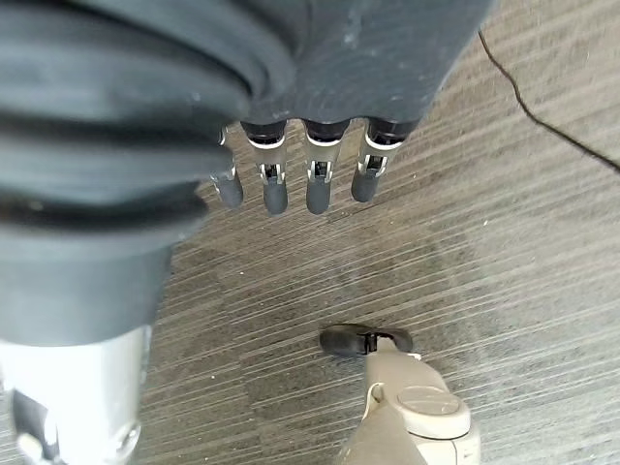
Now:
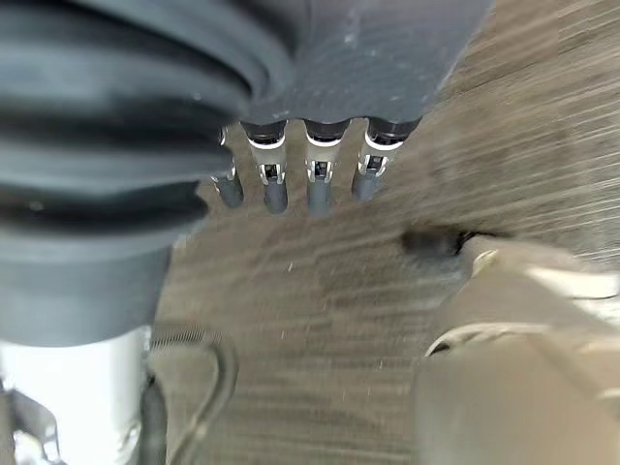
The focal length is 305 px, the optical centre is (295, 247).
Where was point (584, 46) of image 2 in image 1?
[437, 181]
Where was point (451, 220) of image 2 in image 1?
[359, 319]
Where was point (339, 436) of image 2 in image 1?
out of view
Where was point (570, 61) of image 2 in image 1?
[428, 192]
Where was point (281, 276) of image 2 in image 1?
[204, 386]
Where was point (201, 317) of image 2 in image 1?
hidden
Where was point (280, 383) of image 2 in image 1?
out of view
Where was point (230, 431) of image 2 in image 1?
out of view
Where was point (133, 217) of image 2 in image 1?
on the gripper
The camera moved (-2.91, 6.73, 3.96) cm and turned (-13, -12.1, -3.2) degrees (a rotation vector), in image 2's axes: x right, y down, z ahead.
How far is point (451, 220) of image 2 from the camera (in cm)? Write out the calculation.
Match in image 1: (359, 319)
Lens distortion: small
Without the rotation = (359, 319) rotated by (13, 12.1, 3.2) degrees = (425, 256)
Shift in y = 256 - 220 = 36 px
Pixels from centre = 256 - 247 = 9 px
Depth = (focal length * move down - pixels from centre * move ahead) / shift = (305 * 6.73 - 9 * 3.96) / 36 = (2052.65 - 35.64) / 36 = 2017.01 / 36 = 56.0 cm
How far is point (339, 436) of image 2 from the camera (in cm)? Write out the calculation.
Match in image 1: out of view, so can't triangulate
Estimated depth ~ 70.5 cm
